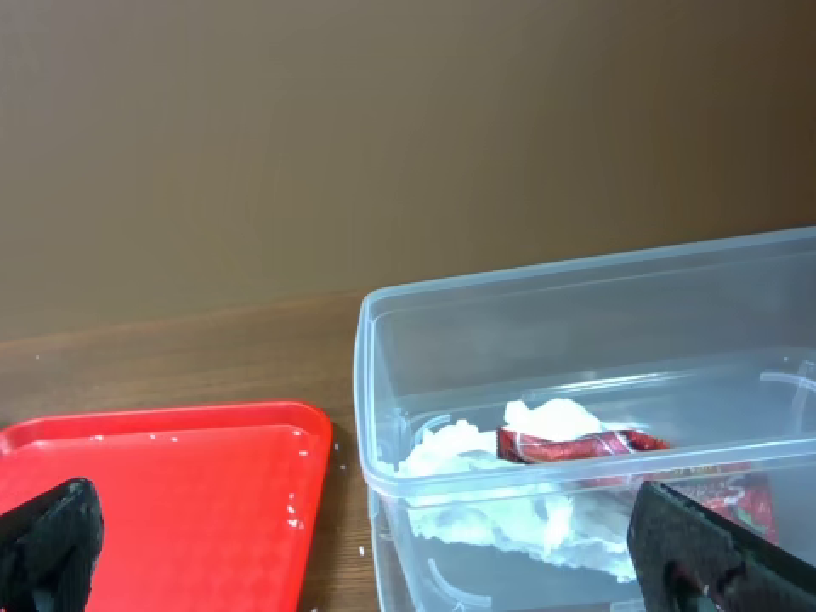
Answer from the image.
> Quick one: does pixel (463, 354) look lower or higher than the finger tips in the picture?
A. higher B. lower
A
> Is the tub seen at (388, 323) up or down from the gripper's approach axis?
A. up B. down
B
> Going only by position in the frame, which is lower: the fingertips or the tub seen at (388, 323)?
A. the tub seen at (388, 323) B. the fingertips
B
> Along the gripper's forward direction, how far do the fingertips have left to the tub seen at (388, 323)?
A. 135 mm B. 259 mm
B
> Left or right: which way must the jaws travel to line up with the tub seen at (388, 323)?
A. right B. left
A
